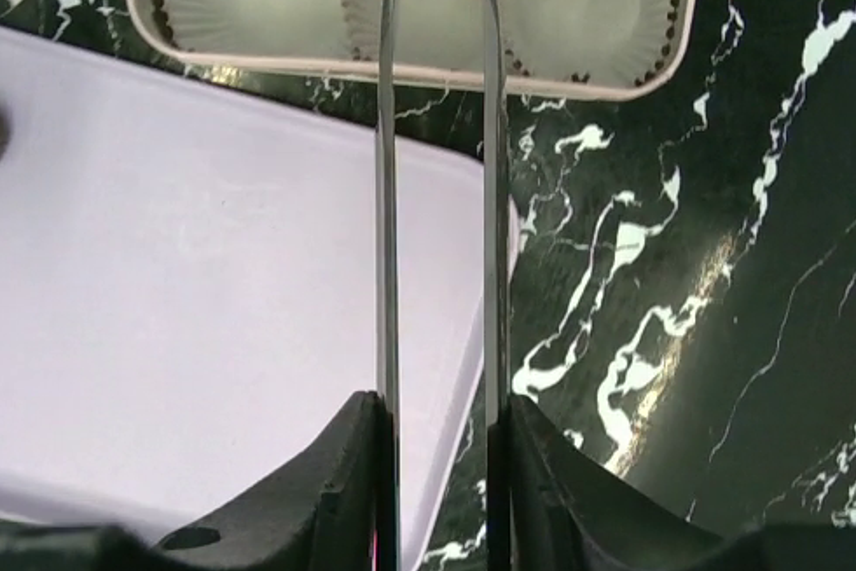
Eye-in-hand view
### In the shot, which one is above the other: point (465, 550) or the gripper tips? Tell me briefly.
The gripper tips appear above point (465, 550) in the shot.

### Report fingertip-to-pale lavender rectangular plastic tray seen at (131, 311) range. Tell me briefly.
About 211 millimetres straight-line.

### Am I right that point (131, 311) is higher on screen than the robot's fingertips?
Yes.

